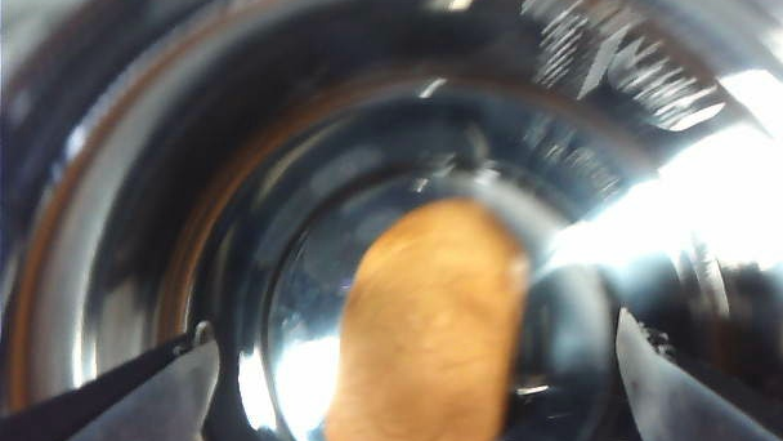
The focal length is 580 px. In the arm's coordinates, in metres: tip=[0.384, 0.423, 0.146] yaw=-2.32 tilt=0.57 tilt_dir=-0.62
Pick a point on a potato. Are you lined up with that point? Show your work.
Potato: pixel (428, 344)
Spot straight below the gripper: (428, 340)
Offset right in the image ≈ 0.000 m
Offset up in the image ≈ -0.001 m
Image right, in the arm's axes = (cos(yaw), sin(yaw)) = (cos(-2.32), sin(-2.32)) = (-0.681, -0.732)
Image up, in the arm's axes = (-sin(yaw), cos(yaw)) = (0.732, -0.681)
Move = offset right × image right + offset up × image up = 0.000 × (-0.681, -0.732) + (-0.001) × (0.732, -0.681) = (-0.001, 0.001) m
New position = tip + move = (0.384, 0.423) + (-0.001, 0.001) = (0.383, 0.424) m
Distance to move = √((-0.001)² + 0.001²) = 0.001 m
Lined up (within 0.02 m)? 0.001 < 0.02, so yes
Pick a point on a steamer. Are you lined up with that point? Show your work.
Steamer: pixel (645, 87)
Spot straight below the gripper: (428, 340)
Offset right in the image ≈ 0.062 m
Offset up in the image ≈ 0.073 m
Image right, in the arm's axes = (cos(yaw), sin(yaw)) = (cos(-2.32), sin(-2.32)) = (-0.681, -0.732)
Image up, in the arm's axes = (-sin(yaw), cos(yaw)) = (0.732, -0.681)
Move = offset right × image right + offset up × image up = 0.062 × (-0.681, -0.732) + 0.073 × (0.732, -0.681) = (0.011, -0.095) m
New position = tip + move = (0.384, 0.423) + (0.011, -0.095) = (0.395, 0.328) m
Distance to move = √(0.011² + (-0.095)²) = 0.096 m
Lined up (within 0.02 m)? 0.096 ≥ 0.02, so no
